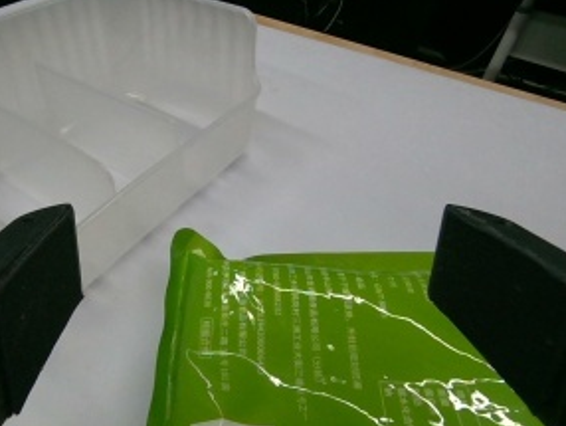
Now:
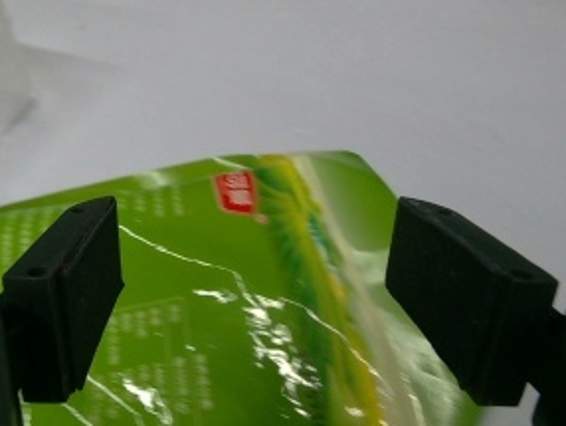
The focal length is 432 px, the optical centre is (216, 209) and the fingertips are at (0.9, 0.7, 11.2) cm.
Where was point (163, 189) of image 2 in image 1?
[420, 274]
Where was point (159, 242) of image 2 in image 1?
[429, 327]
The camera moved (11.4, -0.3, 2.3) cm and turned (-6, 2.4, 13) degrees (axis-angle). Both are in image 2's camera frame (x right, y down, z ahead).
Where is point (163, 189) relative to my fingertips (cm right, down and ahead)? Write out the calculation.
In image 1: (420, 274)
Lens distortion: small
Without the rotation = (420, 274) rotated by (6, -2.4, -13) degrees = (402, 184)
Disparity in x = 402 - 163 = 239 px
Pixels from centre = 402 - 216 = 186 px
Depth = (focal length * move right - pixels from centre * move ahead) / disparity = (432 * 11.4 - 186 * 2.3) / 239 = (4924.8 - 427.8) / 239 = 4497 / 239 = 18.8 cm
Right of the camera = (x - centre x) * depth / focal length = (163 - 216) * 18.8 / 432 = -2.3 cm
Down from the camera = (y - centre y) * depth / focal length = (189 - 209) * 18.8 / 432 = -0.9 cm
Offset = (right, down, depth) - fingertips = (-2.3, -0.9, 18.8) - (0.9, 0.7, 11.2) = (-3.2, -1.6, 7.6) cm
Is that point where the fingertips would close? no
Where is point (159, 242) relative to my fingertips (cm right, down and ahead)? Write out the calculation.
In image 1: (429, 327)
Lens distortion: small
Without the rotation = (429, 327) rotated by (6, -2.4, -13) degrees = (419, 231)
Disparity in x = 419 - 159 = 260 px
Pixels from centre = 419 - 216 = 203 px
Depth = (focal length * move right - pixels from centre * move ahead) / disparity = (432 * 11.4 - 203 * 2.3) / 260 = (4924.8 - 466.9) / 260 = 4457.9 / 260 = 17.1 cm
Right of the camera = (x - centre x) * depth / focal length = (159 - 216) * 17.1 / 432 = -2.3 cm
Down from the camera = (y - centre y) * depth / focal length = (242 - 209) * 17.1 / 432 = 1.3 cm
Offset = (right, down, depth) - fingertips = (-2.3, 1.3, 17.1) - (0.9, 0.7, 11.2) = (-3.2, 0.6, 5.9) cm
Is that point where the fingertips would close? no
